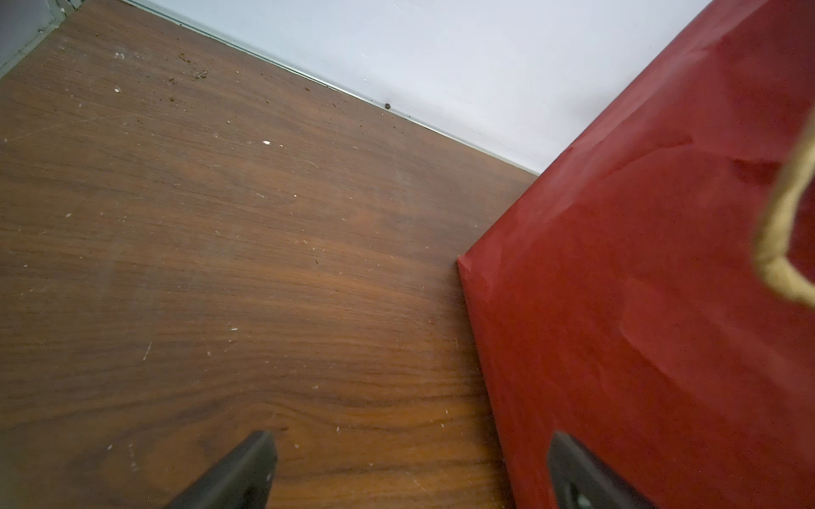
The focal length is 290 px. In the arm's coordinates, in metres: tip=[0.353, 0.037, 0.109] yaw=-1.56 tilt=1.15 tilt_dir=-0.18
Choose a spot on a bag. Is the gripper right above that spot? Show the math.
Bag: pixel (661, 309)
Going straight down, the gripper lands at: (342, 454)
Gap right in the picture: about 0.103 m
Gap up in the picture: about 0.044 m
Picture right, in the arm's axes = (cos(yaw), sin(yaw)) = (cos(-1.56), sin(-1.56)) = (0.011, -1.000)
Picture up, in the arm's axes = (-sin(yaw), cos(yaw)) = (1.000, 0.011)
Move = gap right * picture right + gap up * picture up = 0.103 * (0.011, -1.000) + 0.044 * (1.000, 0.011) = (0.045, -0.103) m
Target = tip + move = (0.353, 0.037) + (0.045, -0.103) = (0.398, -0.066) m
Length of the move = sqrt(0.045^2 + (-0.103)^2) = 0.112 m
Lined up (within 0.02 m)? 0.112 >= 0.02, so no
